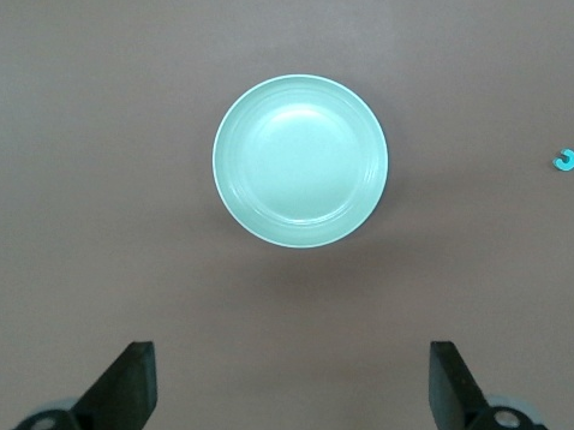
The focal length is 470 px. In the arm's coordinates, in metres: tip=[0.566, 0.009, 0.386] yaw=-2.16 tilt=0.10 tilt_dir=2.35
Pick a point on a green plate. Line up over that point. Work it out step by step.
Green plate: at (300, 161)
Going straight down, the gripper lands at: (321, 168)
Gap right in the image ≈ -0.023 m
Gap up in the image ≈ 0.007 m
Image right, in the arm's axes = (cos(yaw), sin(yaw)) = (cos(-2.16), sin(-2.16)) = (-0.556, -0.831)
Image up, in the arm's axes = (-sin(yaw), cos(yaw)) = (0.831, -0.556)
Move = gap right × image right + gap up × image up = -0.023 × (-0.556, -0.831) + 0.007 × (0.831, -0.556) = (0.019, 0.015) m
New position = tip + move = (0.566, 0.009) + (0.019, 0.015) = (0.585, 0.024) m
Distance to move = √(0.019² + 0.015²) = 0.024 m
Lined up to begin with (within 0.02 m)? 0.024 ≥ 0.02, so no
